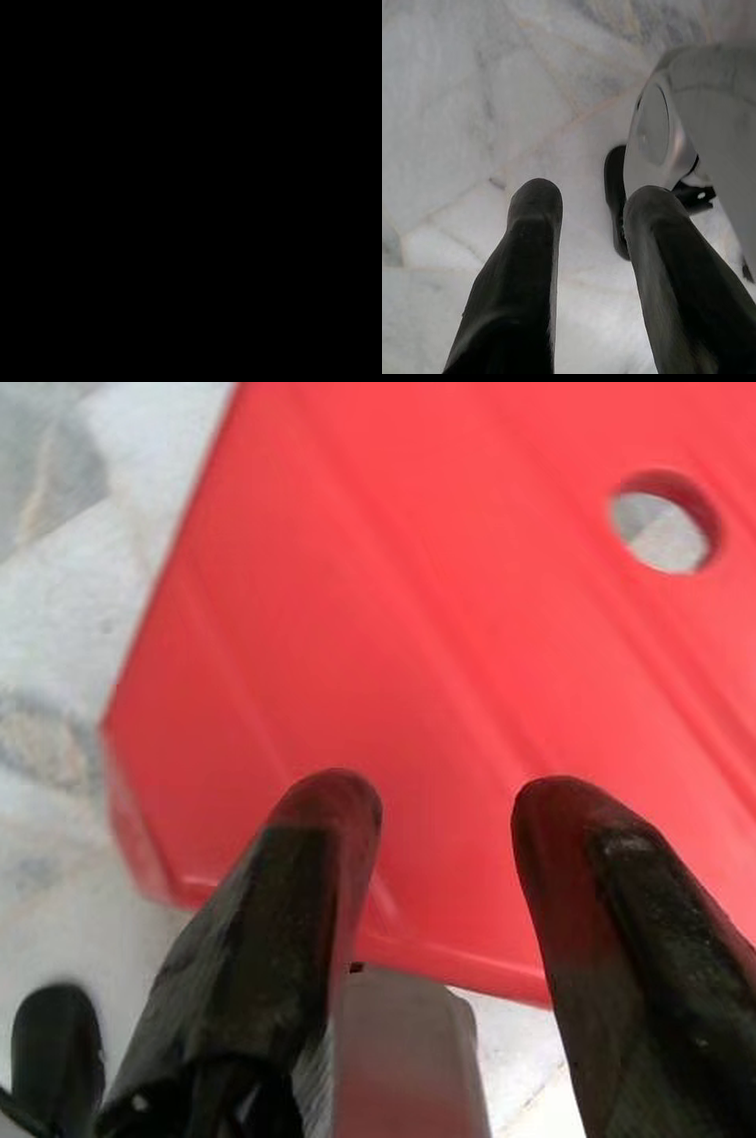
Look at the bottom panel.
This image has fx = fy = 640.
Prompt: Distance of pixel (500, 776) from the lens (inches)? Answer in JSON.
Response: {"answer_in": 6.3}

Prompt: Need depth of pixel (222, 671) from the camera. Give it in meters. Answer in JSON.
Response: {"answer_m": 0.173}

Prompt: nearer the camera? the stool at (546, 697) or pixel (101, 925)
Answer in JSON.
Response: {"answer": "stool at (546, 697)"}

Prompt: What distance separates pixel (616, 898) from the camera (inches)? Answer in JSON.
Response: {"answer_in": 2.5}

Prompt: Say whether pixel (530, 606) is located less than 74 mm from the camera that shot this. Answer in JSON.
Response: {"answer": false}

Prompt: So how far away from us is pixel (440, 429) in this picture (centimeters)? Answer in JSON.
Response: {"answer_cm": 18.8}

